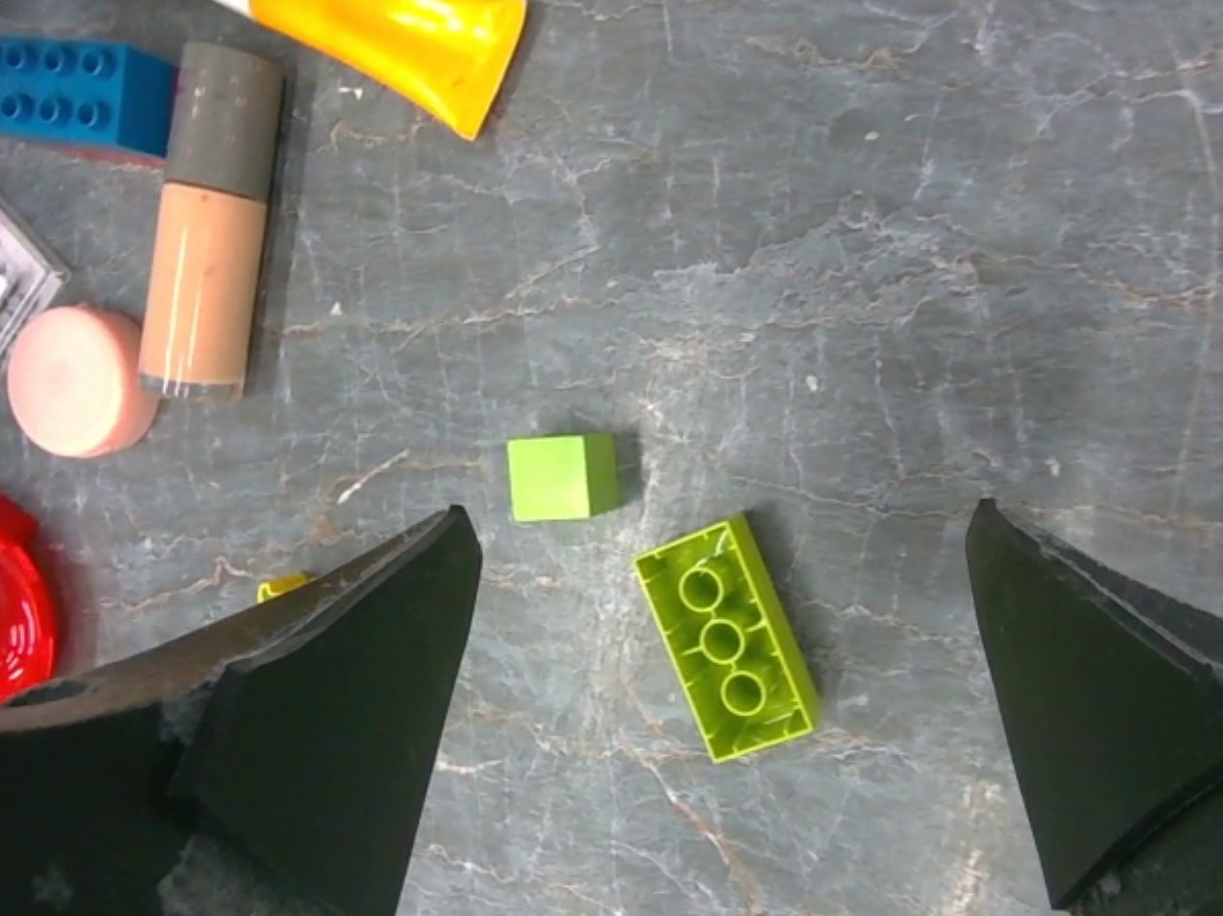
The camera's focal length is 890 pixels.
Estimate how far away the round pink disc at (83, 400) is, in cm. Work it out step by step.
Physical size ≈ 5.6 cm
Edge pixels: (56, 307), (99, 454)
Size in the image = √((99 - 56)² + (454 - 307)²) = 153 px
Depth = focal length · physical size / size in the image = 890 · 5.6 / 153 = 32.6 cm
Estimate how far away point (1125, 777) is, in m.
0.09
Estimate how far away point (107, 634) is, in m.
0.34
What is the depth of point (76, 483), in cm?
33.8
